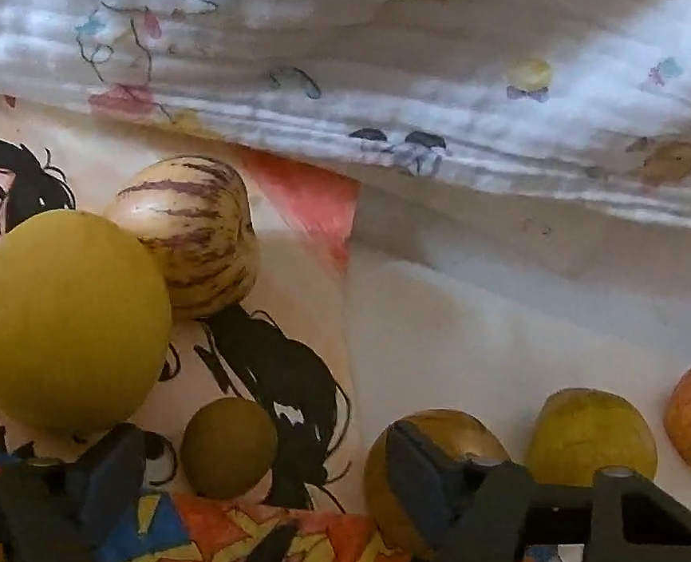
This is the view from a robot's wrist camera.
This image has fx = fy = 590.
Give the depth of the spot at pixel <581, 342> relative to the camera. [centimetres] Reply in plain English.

Somewhere near 31.0 centimetres.

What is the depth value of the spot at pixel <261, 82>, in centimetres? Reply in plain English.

It's roughly 19.2 centimetres from the lens.

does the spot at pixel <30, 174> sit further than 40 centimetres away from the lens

No

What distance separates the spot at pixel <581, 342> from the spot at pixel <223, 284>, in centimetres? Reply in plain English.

Close to 21.7 centimetres.

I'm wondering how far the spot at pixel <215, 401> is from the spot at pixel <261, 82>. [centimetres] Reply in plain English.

It comes to 10.5 centimetres.

